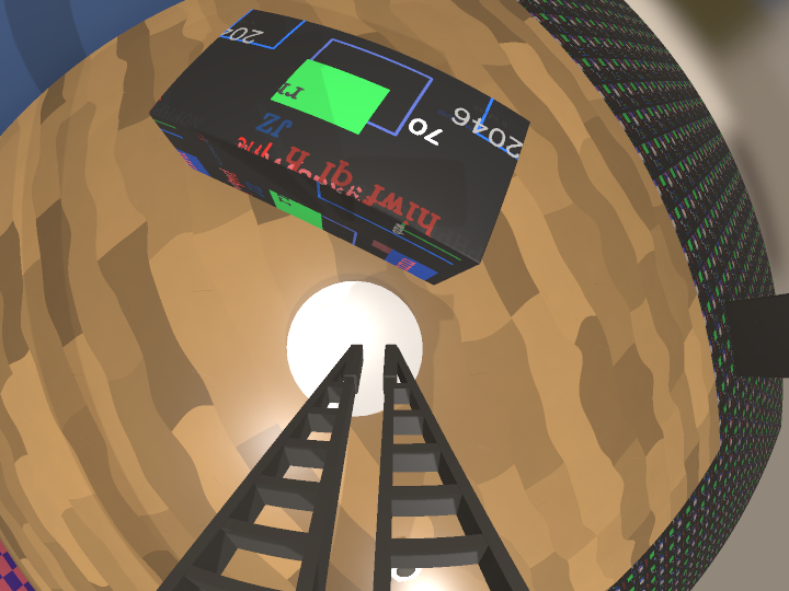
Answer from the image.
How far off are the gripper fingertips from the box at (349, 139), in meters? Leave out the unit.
0.112
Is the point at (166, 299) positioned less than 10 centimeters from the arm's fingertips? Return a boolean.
False
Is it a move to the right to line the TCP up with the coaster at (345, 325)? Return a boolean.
False
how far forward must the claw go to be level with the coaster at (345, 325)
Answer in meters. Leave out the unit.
0.082
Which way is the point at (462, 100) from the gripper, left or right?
right
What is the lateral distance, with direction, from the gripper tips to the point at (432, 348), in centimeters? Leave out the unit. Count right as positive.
3.7
